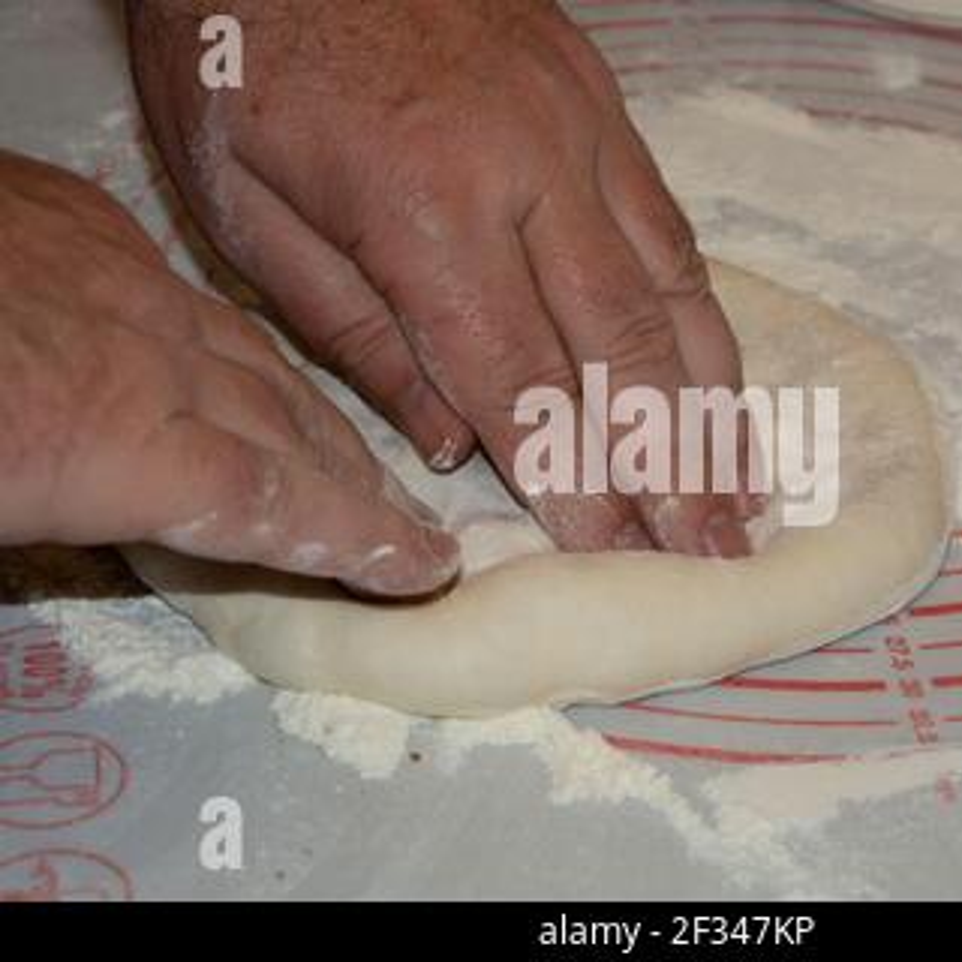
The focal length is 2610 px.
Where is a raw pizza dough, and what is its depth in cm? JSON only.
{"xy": [614, 596], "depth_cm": 65.3}
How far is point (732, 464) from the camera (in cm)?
67.6
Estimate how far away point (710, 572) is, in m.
0.66
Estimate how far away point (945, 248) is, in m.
0.81
